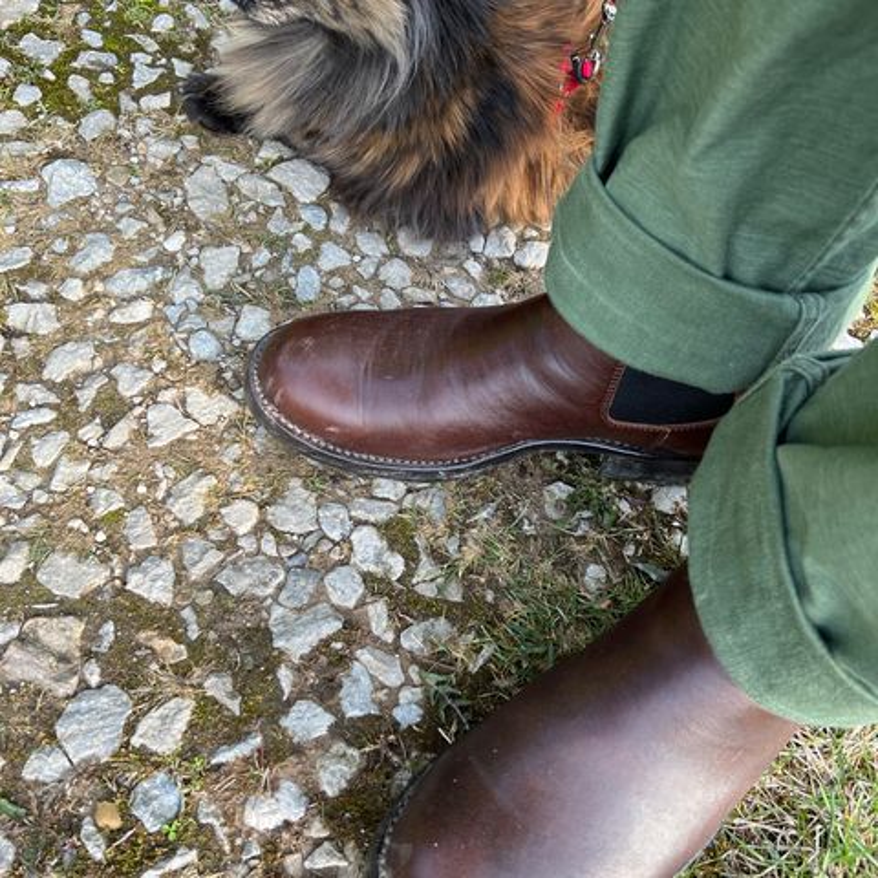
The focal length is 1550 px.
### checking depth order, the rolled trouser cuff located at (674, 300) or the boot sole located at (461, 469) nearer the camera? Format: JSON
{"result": "rolled trouser cuff"}

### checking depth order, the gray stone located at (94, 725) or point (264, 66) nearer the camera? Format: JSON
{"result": "gray stone located at (94, 725)"}

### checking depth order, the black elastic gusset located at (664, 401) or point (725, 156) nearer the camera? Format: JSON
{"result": "point (725, 156)"}

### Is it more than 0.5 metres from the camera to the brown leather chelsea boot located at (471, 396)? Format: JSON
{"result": true}

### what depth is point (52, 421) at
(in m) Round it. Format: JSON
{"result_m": 0.92}

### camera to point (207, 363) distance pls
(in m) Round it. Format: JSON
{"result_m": 0.96}

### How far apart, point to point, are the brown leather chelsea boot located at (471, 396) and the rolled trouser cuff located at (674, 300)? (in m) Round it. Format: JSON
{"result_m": 0.18}

